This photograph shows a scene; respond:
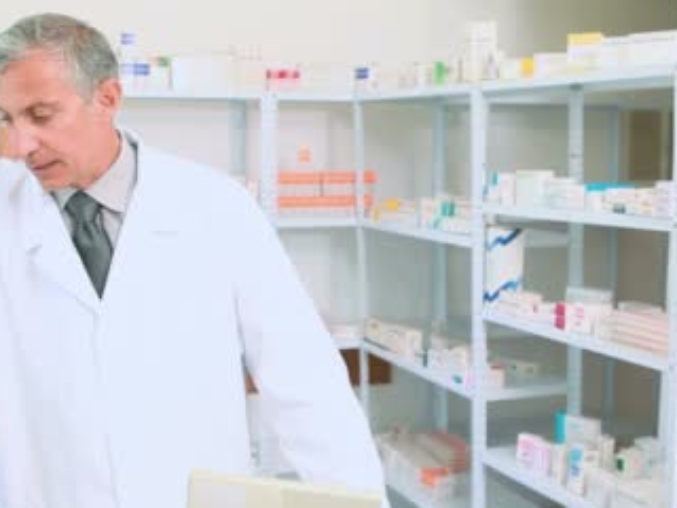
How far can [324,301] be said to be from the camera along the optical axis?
3866 millimetres

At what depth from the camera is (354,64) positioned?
3808 millimetres

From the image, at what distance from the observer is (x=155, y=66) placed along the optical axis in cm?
331

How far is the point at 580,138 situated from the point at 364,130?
98 centimetres

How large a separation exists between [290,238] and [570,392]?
3.87ft

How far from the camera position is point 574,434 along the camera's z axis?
2.74m

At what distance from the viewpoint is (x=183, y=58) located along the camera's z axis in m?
3.37

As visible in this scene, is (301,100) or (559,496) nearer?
(559,496)

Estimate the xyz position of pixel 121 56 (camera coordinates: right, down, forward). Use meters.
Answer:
(-0.68, -0.62, 3.29)

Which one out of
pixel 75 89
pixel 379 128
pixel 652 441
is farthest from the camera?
pixel 379 128

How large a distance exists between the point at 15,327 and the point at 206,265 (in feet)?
1.06

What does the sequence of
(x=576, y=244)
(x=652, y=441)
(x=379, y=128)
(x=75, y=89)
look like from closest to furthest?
(x=75, y=89) → (x=652, y=441) → (x=576, y=244) → (x=379, y=128)

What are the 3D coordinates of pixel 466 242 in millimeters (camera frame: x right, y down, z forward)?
(358, -32, 3026)

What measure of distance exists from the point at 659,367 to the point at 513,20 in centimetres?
196

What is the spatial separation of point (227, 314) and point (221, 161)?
2019mm

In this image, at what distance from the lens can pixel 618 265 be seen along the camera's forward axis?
434 cm

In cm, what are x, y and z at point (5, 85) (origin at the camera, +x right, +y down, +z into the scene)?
(-50, -25, 155)

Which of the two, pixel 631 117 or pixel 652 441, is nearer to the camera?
pixel 652 441

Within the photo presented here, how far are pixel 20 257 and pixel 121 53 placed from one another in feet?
5.71

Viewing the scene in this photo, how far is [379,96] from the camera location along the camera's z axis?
343 centimetres

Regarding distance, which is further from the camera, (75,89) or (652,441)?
(652,441)

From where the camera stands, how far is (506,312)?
113 inches

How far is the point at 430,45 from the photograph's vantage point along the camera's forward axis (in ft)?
12.8
